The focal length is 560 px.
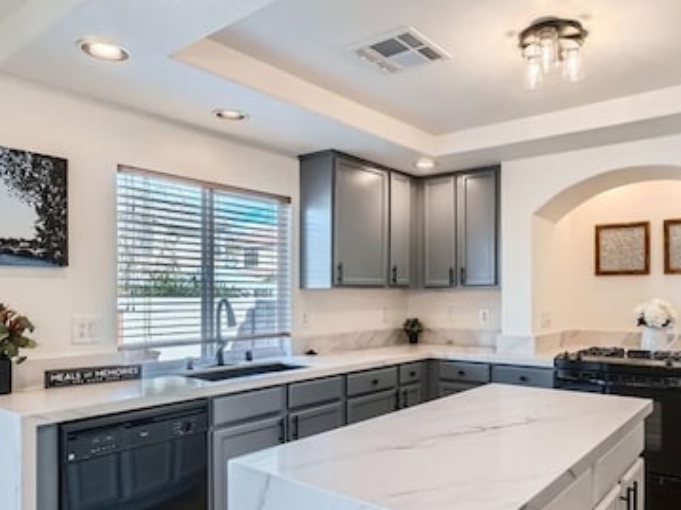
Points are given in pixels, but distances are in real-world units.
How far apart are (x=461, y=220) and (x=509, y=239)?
1.42 feet

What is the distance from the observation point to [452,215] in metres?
4.30

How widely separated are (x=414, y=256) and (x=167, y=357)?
81.1 inches

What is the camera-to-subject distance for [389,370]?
3742 millimetres

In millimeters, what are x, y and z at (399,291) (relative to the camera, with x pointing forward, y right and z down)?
(4789, 531, 320)

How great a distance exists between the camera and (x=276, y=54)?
107 inches

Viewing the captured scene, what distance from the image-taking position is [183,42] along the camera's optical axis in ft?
7.53

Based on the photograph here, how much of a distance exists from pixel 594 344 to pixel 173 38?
11.5 feet

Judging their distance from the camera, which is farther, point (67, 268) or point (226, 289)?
point (226, 289)

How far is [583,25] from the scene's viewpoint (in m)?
2.29

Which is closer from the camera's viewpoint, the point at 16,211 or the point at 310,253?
the point at 16,211

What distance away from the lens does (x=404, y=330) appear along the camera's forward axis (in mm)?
4705

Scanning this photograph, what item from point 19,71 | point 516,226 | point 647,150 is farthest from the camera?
point 516,226

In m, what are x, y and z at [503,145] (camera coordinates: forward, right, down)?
(3.62, 1.09, -0.72)

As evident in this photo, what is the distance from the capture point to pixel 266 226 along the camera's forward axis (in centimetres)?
386

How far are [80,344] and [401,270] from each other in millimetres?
2285

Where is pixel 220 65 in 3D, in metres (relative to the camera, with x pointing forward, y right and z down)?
(2.63, -0.51, -0.84)

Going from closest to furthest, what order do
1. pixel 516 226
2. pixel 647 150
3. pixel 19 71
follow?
pixel 19 71 < pixel 647 150 < pixel 516 226

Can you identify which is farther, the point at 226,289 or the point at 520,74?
the point at 226,289

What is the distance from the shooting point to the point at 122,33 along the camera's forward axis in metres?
2.26

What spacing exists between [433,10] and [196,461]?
2237 mm

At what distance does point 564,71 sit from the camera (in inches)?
99.5

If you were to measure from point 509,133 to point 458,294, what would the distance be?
1.48m
